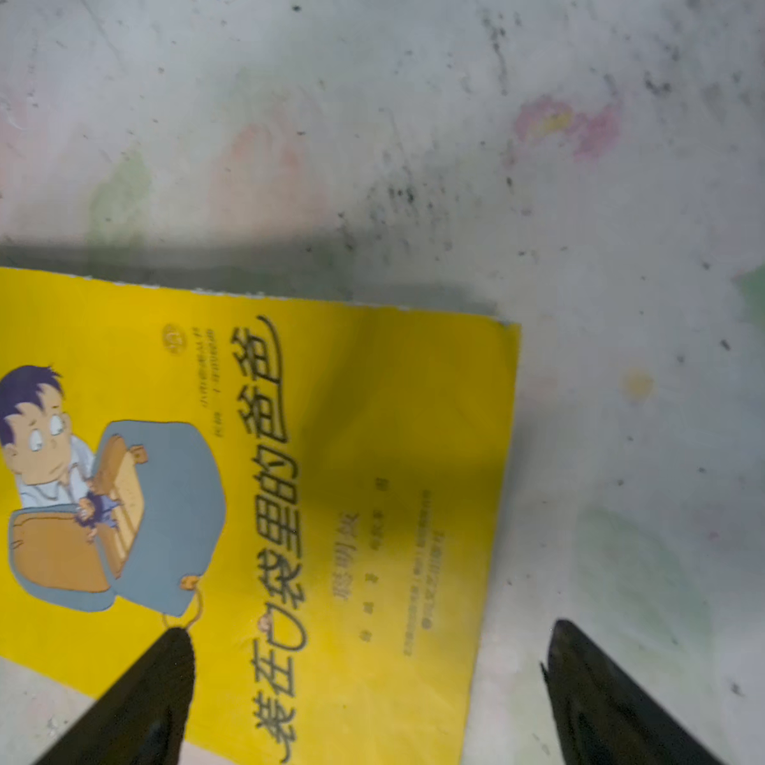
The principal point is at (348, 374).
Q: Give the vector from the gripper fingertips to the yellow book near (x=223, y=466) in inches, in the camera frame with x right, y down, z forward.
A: -1.7, -1.2, 1.6
